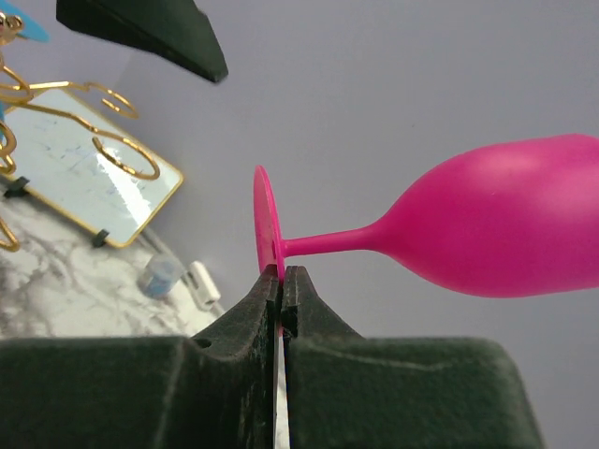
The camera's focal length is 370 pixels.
Q1. How far into the scene is the point at (336,67), counting from the camera (centimetres)? Round it.
A1. around 65 centimeters

Q2. I want to know how far the point at (384,314) is from the point at (451,140). (in centimetres) Round it.
A2. around 31 centimeters

Q3. How far back from the lens is the point at (429,82) (centimetres)? Round it.
A3. around 59 centimeters

Q4. The point at (71,164) further away than the point at (578,341)? Return a boolean.
A4. true

Q5. How much distance separates the camera from the point at (384,314) (centimetres)? Round it.
A5. around 64 centimeters

Q6. If I'm looking through this camera, how far away is the point at (451,140) (centimetres)? Round it.
A6. around 59 centimeters

Q7. distance from camera to the point at (431,48) (centimetres)? Round it.
A7. around 59 centimeters

